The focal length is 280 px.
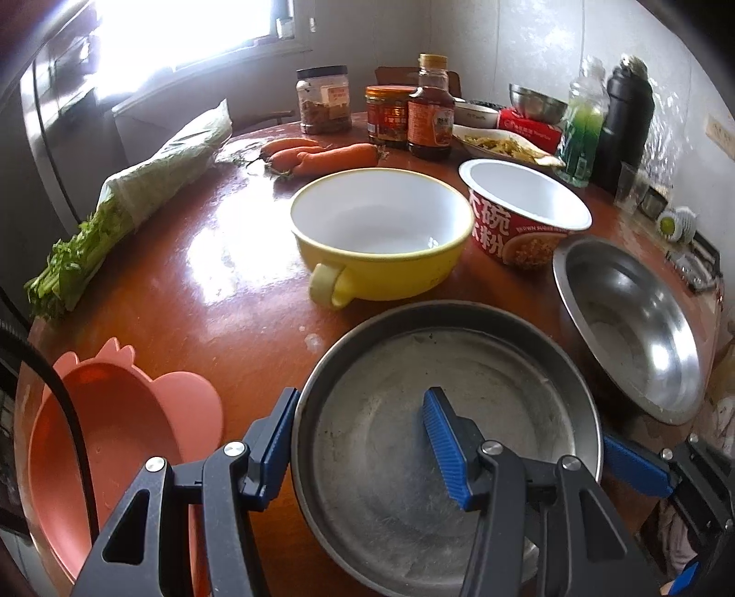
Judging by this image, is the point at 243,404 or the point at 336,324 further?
the point at 336,324

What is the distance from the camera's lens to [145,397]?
9.7 centimetres

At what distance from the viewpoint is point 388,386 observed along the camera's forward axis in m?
0.130

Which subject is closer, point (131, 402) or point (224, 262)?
point (131, 402)

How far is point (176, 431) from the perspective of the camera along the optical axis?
0.083m

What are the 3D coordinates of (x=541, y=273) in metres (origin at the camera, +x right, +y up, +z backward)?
(0.138, 0.037, -0.186)

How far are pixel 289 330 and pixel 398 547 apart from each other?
0.414 feet

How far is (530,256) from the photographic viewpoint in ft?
0.566

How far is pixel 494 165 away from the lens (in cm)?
19.8

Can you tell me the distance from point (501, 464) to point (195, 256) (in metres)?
0.255

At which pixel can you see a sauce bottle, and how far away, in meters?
[430,110], 0.271 meters

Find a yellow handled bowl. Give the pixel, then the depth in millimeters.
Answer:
(381,234), 200 millimeters

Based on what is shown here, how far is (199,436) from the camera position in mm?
84

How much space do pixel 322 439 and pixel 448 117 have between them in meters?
0.374

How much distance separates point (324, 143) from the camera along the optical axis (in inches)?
15.31

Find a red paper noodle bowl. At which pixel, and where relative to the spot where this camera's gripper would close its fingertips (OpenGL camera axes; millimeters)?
(524,221), offset (101, 98, -19)

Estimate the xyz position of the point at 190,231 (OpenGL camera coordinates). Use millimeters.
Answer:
(-180, 92, -240)

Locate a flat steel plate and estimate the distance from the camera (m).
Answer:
(383, 413), 0.123 m

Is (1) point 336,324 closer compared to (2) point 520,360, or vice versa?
(2) point 520,360

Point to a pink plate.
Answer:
(106, 427)

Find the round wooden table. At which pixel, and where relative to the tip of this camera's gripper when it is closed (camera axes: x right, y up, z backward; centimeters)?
(193, 285), offset (-13.2, 6.2, -5.7)

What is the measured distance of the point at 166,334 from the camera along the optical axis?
0.159 m

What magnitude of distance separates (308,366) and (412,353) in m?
0.054
